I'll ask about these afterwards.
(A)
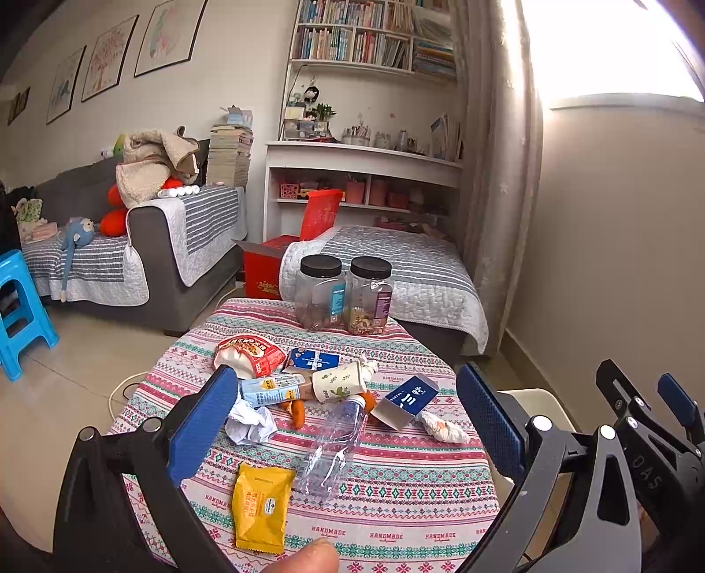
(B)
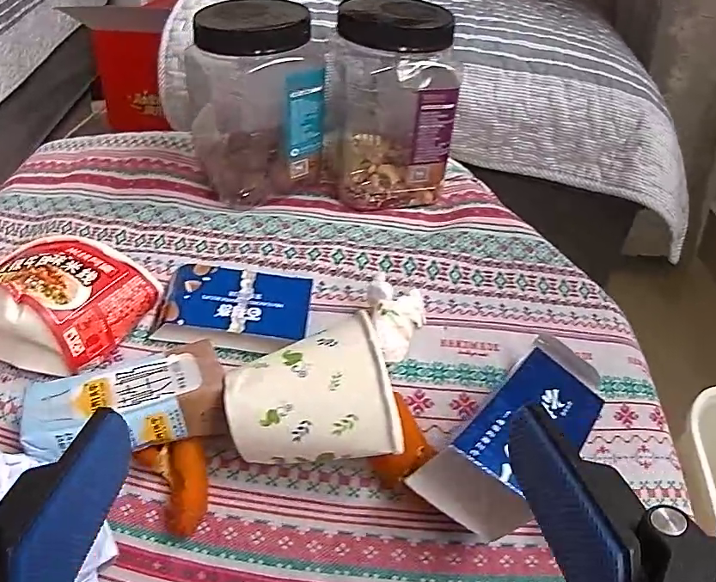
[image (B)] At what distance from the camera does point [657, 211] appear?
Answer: Approx. 45.8 cm.
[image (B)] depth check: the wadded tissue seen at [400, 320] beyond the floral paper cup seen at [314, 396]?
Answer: Yep.
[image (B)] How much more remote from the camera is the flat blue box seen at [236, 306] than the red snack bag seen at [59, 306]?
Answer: Approx. 5.5 cm.
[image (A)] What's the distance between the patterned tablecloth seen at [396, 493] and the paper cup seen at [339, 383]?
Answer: Approx. 19.4 cm.
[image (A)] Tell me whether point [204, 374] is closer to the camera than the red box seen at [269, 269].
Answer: Yep.
